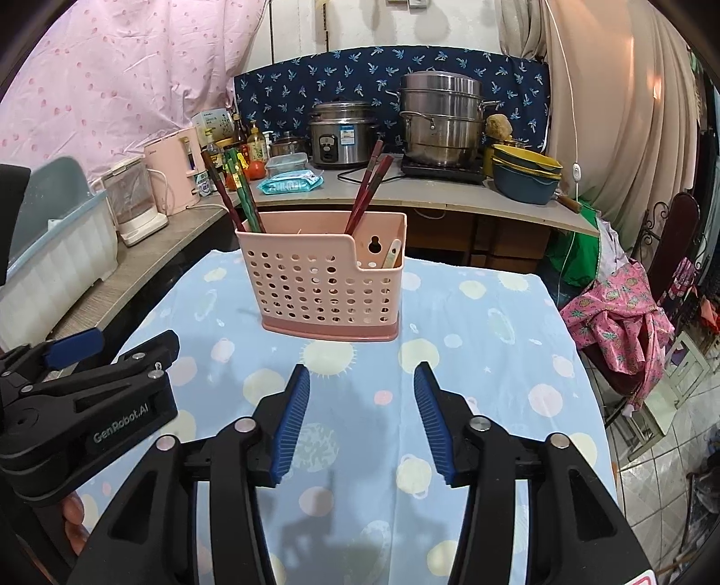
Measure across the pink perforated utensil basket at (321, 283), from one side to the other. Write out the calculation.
True size ≈ 15.9 cm
Edge pixels: (317, 338), (321, 210)
Size in pixels = √((321 - 317)² + (338 - 210)²) = 128 px
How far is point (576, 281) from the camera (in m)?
0.763
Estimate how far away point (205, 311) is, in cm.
38.6
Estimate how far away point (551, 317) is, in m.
0.372
